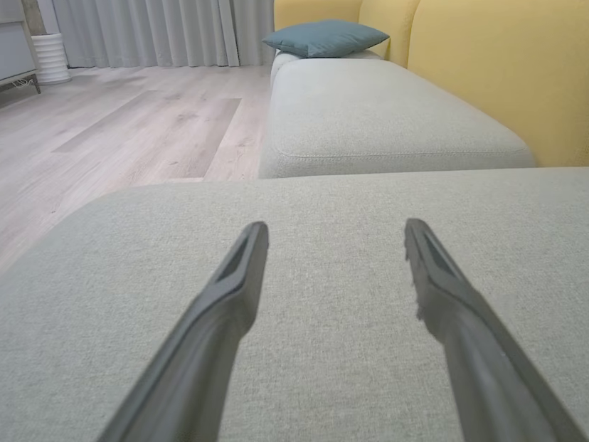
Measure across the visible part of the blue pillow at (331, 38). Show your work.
Real size ≈ 65.3 cm
Opposite edges: (262, 40), (388, 37)
Size in pixels = sqrt((388 - 262)^2 + (40 - 37)^2) = 126 px
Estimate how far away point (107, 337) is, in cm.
24.5
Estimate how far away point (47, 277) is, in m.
0.305
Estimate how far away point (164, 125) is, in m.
1.830
